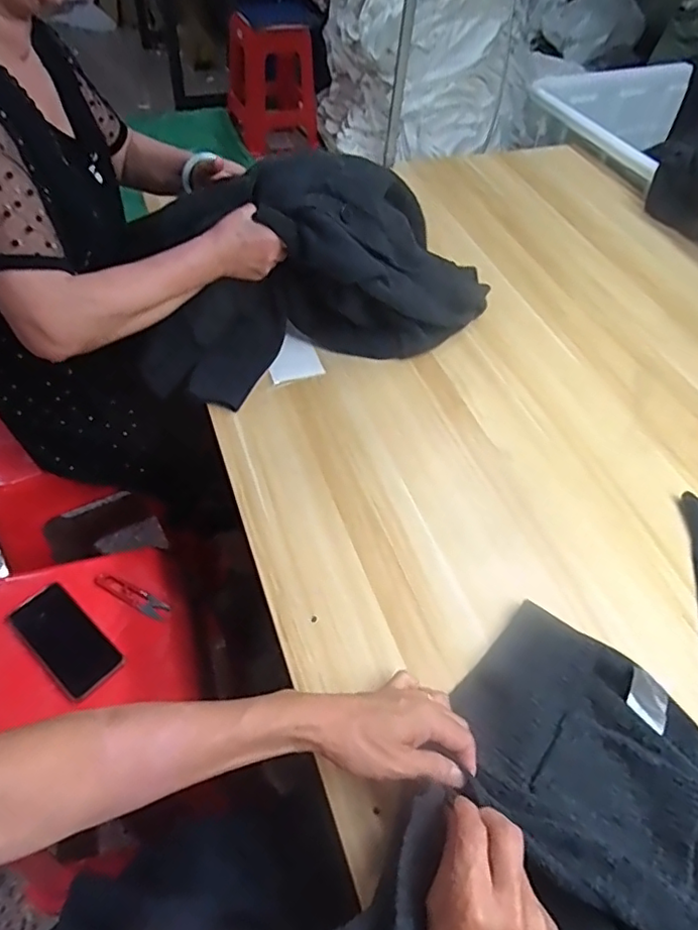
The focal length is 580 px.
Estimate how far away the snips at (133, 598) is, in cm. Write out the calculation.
Opposite edges: (99, 576), (166, 617)
True size ≈ 11.1 cm
Size in the image = √((166 - 99)² + (617 - 576)²) = 79 px
Depth = focal length × true size / size in the image = 580 × 11.1 / 79 = 81.5 cm
